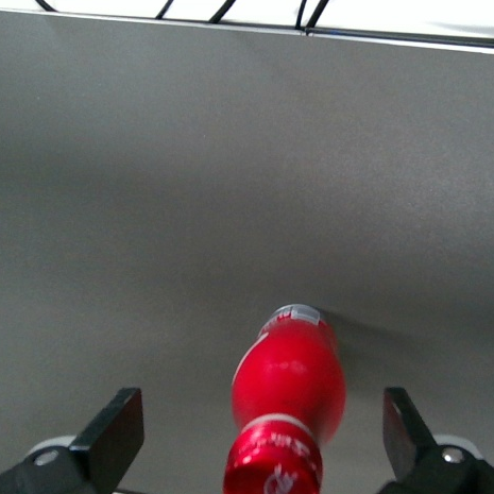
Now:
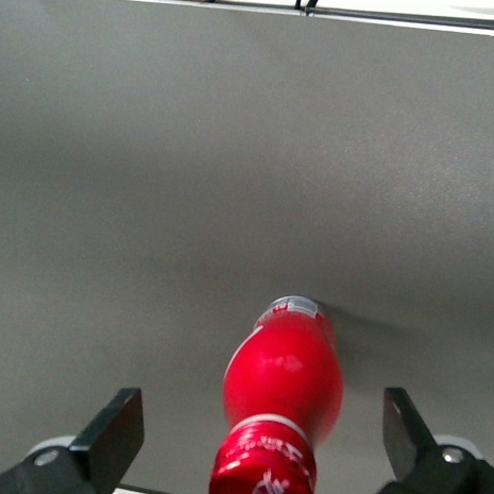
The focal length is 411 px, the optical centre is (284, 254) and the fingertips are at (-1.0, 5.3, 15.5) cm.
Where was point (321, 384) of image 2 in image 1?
[325, 386]
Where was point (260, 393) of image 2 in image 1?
[268, 395]
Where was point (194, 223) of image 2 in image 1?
[200, 235]
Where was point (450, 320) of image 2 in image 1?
[450, 325]
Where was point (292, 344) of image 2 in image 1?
[296, 350]
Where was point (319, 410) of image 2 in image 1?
[324, 411]
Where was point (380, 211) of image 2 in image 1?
[379, 222]
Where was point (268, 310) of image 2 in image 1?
[272, 318]
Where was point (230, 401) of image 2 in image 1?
[239, 403]
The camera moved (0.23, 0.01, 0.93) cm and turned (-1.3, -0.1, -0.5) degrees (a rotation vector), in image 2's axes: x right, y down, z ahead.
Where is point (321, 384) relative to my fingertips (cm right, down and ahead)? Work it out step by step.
Match in image 1: (325, 386)
Lens distortion: small
Without the rotation = (325, 386) rotated by (1.3, 0.1, 0.5) degrees = (324, 376)
Parallax in y = 376 - 384 = -8 px, too small to triangulate
Depth by eye ≈ 14.7 cm
Right of the camera = (x - centre x) * depth / focal length = (321 - 284) * 14.7 / 411 = 1.3 cm
Down from the camera = (y - centre y) * depth / focal length = (384 - 254) * 14.7 / 411 = 4.6 cm
Offset = (right, down, depth) - fingertips = (1.3, 4.6, 14.7) - (-1.0, 5.3, 15.5) = (2.3, -0.7, -0.8) cm
Is that point where the fingertips would close? maybe
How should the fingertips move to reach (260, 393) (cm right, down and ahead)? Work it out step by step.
Match in image 1: (268, 395)
Lens distortion: small
Without the rotation = (268, 395) rotated by (1.3, 0.1, 0.5) degrees = (268, 385)
Parallax in x = 268 - 260 = 8 px, too small to triangulate
Depth by eye ≈ 13.3 cm
Right of the camera = (x - centre x) * depth / focal length = (260 - 284) * 13.3 / 411 = -0.8 cm
Down from the camera = (y - centre y) * depth / focal length = (393 - 254) * 13.3 / 411 = 4.5 cm
Offset = (right, down, depth) - fingertips = (-0.8, 4.5, 13.3) - (-1.0, 5.3, 15.5) = (0.2, -0.8, -2.2) cm
Is that point where the fingertips would close? maybe
